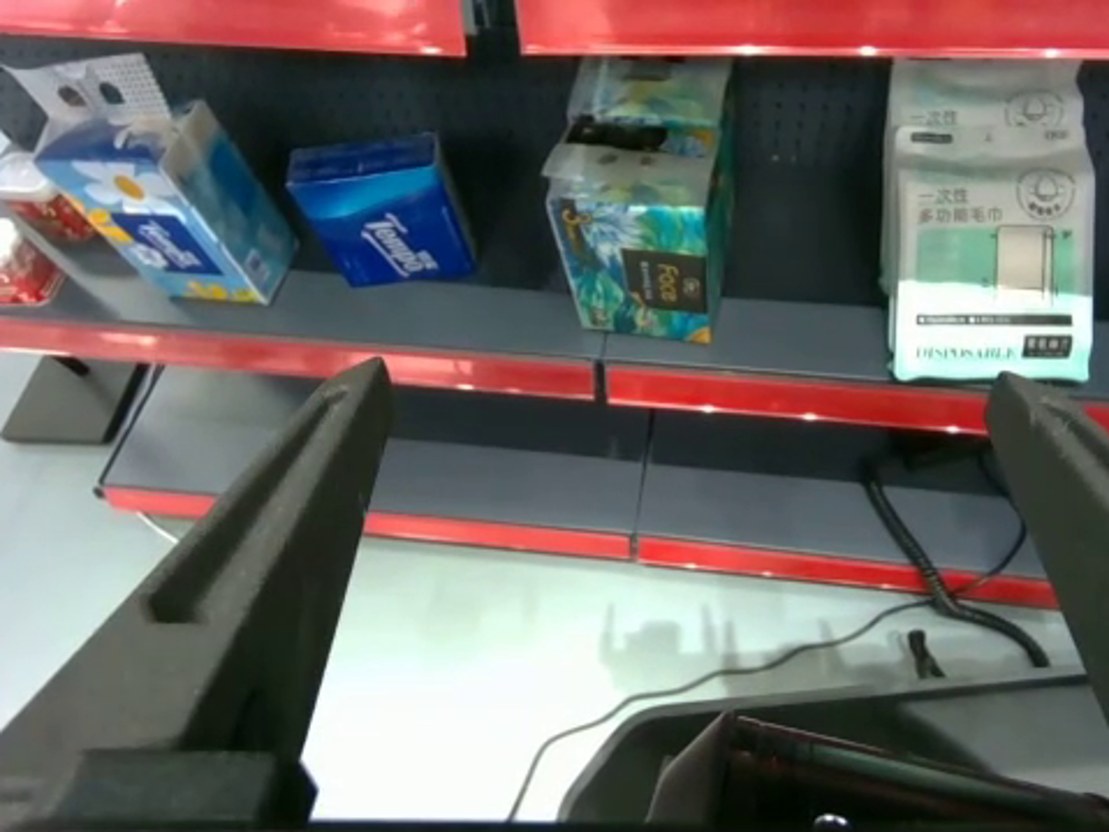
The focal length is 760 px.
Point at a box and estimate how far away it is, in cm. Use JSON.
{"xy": [373, 188], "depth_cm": 71.1}
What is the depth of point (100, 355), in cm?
88.1
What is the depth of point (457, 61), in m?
0.807
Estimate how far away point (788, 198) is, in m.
0.849
